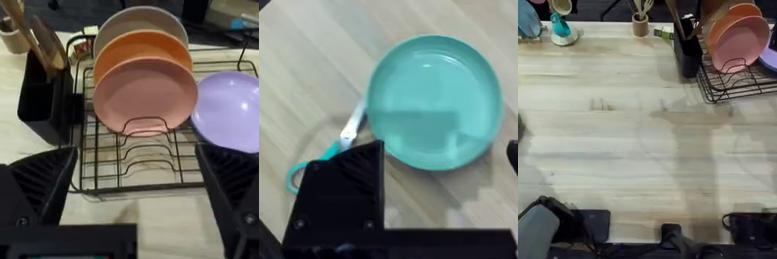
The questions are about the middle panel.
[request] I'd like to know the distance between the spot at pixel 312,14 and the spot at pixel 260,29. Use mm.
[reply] Roughly 80 mm.
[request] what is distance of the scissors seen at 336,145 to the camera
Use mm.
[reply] Roughly 383 mm.
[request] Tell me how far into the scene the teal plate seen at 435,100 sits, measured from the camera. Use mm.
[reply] Roughly 389 mm.
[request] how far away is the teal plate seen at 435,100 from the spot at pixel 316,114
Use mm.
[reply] Roughly 170 mm.
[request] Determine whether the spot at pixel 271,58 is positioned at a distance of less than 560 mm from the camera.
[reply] Yep.
